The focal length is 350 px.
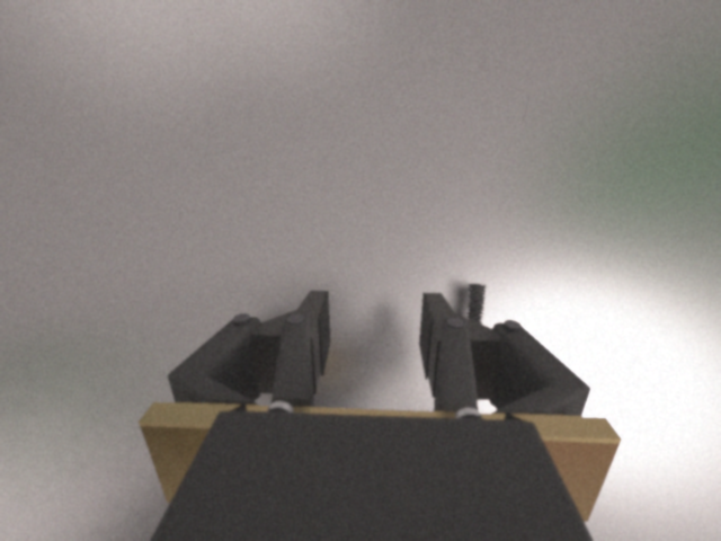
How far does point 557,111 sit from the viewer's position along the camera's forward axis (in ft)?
0.575

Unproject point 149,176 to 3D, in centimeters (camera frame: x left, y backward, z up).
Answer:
(8.6, -14.3, 3.8)

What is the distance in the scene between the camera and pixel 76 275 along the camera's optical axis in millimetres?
135

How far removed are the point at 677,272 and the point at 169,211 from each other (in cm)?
23.8

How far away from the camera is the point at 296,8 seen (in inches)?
6.38

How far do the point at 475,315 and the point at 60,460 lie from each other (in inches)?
6.52

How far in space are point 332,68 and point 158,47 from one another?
0.075 m

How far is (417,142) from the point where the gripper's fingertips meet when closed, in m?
0.088

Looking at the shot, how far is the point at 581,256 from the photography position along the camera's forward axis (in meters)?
0.167

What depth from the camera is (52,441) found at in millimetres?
127

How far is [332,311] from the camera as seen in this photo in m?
0.147

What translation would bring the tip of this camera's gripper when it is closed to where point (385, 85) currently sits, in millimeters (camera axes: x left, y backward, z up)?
(-7, -42, 103)

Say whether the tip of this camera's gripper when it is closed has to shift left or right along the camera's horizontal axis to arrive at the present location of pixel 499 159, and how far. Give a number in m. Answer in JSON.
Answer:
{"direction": "right", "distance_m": 0.061}

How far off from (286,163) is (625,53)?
0.189 meters

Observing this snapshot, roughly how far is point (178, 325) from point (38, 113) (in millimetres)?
102

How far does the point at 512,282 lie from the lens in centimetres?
16.0

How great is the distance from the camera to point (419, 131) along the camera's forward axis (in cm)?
16.3

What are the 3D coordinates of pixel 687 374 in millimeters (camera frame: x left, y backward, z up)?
(-156, -167, -50)

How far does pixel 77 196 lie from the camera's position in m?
0.139

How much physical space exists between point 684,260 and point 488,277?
10.5 centimetres

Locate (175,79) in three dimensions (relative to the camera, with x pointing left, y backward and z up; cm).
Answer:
(7.9, -15.0, 8.2)
